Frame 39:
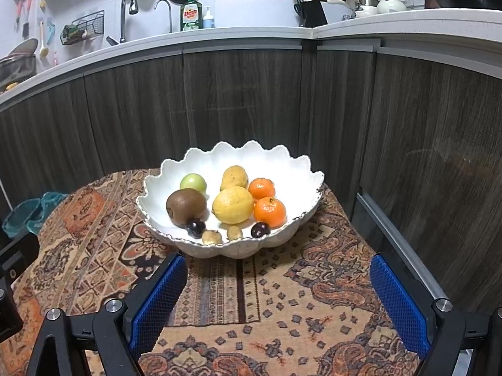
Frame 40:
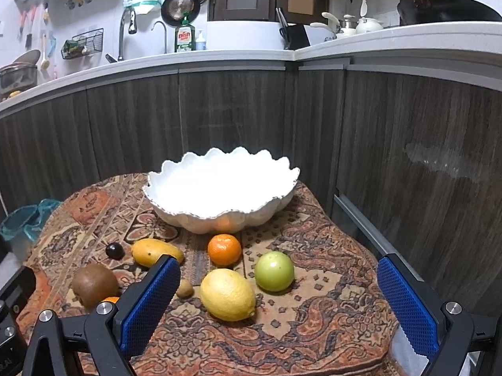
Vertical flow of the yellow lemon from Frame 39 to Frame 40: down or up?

Down

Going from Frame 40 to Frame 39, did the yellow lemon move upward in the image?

Yes

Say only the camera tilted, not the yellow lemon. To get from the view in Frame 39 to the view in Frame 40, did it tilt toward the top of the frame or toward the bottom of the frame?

Toward the top of the frame

